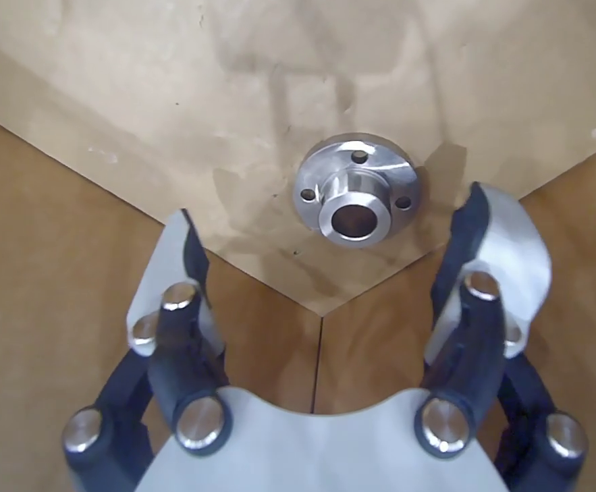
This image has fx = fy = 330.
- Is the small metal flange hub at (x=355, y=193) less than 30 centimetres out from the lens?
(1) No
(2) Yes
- 2
